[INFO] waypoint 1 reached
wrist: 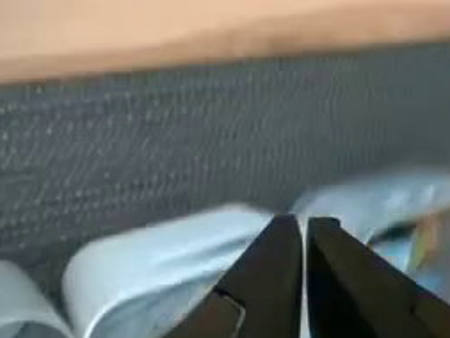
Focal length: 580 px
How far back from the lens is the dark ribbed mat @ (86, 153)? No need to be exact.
Relative to the camera, the dark ribbed mat @ (86, 153) sits at a depth of 305 mm.

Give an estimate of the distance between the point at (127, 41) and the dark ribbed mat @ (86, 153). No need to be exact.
A straight line from the point at (127, 41) to the dark ribbed mat @ (86, 153) would be 62 mm long.

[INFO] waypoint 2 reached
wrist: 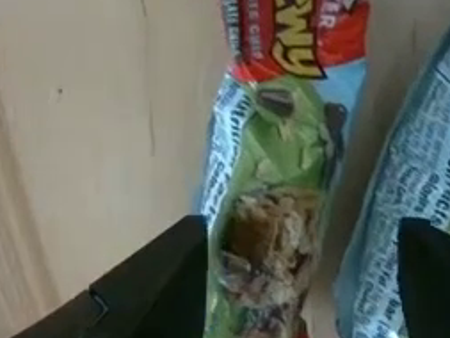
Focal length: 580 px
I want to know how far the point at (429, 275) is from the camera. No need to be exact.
In camera coordinates, the point at (429, 275) has a depth of 88 mm.

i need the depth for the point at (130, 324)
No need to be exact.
The distance between the camera and the point at (130, 324) comes out to 67 mm.

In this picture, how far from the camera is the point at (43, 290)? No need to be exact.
The photo places the point at (43, 290) at a depth of 151 mm.

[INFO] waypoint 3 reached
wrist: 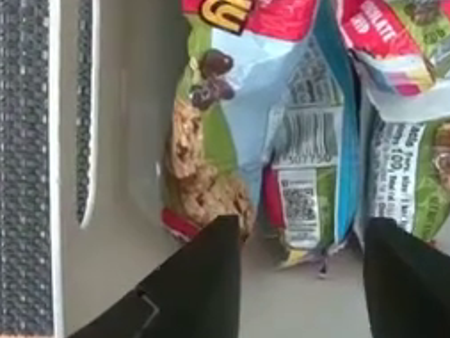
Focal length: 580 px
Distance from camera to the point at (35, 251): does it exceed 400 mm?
No.

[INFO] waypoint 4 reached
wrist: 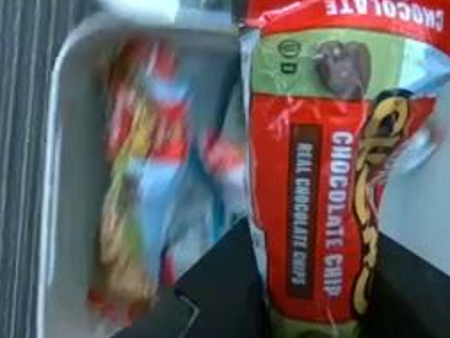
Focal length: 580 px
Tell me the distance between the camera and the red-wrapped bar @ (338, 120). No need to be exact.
The distance from the camera to the red-wrapped bar @ (338, 120) is 71 mm.

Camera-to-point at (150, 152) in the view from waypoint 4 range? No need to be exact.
The photo places the point at (150, 152) in the view from waypoint 4 at a depth of 228 mm.

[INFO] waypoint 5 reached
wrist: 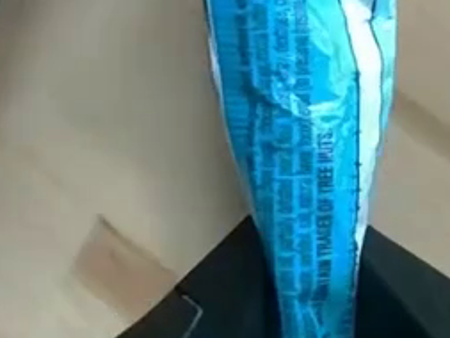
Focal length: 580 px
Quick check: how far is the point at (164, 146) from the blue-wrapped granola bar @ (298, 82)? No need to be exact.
Measured point to point, the point at (164, 146) and the blue-wrapped granola bar @ (298, 82) are 49 mm apart.

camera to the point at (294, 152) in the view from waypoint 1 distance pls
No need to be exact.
The photo places the point at (294, 152) in the view from waypoint 1 at a depth of 363 mm.

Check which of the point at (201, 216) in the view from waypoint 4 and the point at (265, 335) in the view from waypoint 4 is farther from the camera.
Of the point at (201, 216) in the view from waypoint 4 and the point at (265, 335) in the view from waypoint 4, the one sitting further away is the point at (201, 216) in the view from waypoint 4.

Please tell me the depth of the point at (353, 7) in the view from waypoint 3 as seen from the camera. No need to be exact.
The estimated depth of the point at (353, 7) in the view from waypoint 3 from the camera is 130 mm.

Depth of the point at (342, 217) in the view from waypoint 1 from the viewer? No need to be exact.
The point at (342, 217) in the view from waypoint 1 sits 358 mm from the camera.

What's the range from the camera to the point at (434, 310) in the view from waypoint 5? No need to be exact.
From the lens, the point at (434, 310) in the view from waypoint 5 is about 68 mm away.

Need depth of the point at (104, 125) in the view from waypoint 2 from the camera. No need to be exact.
By my estimate, the point at (104, 125) in the view from waypoint 2 is 132 mm from the camera.

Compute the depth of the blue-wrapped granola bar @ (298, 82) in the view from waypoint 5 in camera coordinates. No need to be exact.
The distance from the camera to the blue-wrapped granola bar @ (298, 82) in the view from waypoint 5 is 75 mm.

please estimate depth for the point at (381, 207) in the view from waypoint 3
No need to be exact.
The point at (381, 207) in the view from waypoint 3 sits 180 mm from the camera.

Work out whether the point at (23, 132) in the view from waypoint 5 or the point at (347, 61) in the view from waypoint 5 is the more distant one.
Comparing the point at (347, 61) in the view from waypoint 5 and the point at (23, 132) in the view from waypoint 5, the more distant object is the point at (23, 132) in the view from waypoint 5.

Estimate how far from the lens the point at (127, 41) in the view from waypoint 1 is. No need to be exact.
The depth of the point at (127, 41) in the view from waypoint 1 is 301 mm.

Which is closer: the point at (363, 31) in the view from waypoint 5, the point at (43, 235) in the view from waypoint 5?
Looking at the point at (363, 31) in the view from waypoint 5 and the point at (43, 235) in the view from waypoint 5, the camera sits closer to the point at (363, 31) in the view from waypoint 5.

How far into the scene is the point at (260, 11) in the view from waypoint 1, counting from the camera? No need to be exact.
The point at (260, 11) in the view from waypoint 1 appears at a camera distance of 330 mm.

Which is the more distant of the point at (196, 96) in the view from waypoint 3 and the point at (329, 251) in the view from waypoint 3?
Between the point at (196, 96) in the view from waypoint 3 and the point at (329, 251) in the view from waypoint 3, the one lying at greater depth is the point at (329, 251) in the view from waypoint 3.

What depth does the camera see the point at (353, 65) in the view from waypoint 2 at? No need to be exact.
The z-distance from the camera to the point at (353, 65) in the view from waypoint 2 is 105 mm.

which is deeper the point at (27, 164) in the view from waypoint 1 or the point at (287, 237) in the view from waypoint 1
Seen from the camera, of the point at (27, 164) in the view from waypoint 1 and the point at (287, 237) in the view from waypoint 1 the further one is the point at (27, 164) in the view from waypoint 1.

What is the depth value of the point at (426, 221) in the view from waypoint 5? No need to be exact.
The distance from the camera to the point at (426, 221) in the view from waypoint 5 is 106 mm.

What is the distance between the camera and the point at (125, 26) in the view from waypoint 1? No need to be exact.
The photo places the point at (125, 26) in the view from waypoint 1 at a depth of 299 mm.

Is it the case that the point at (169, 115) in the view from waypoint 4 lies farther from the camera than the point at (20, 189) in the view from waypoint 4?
No.

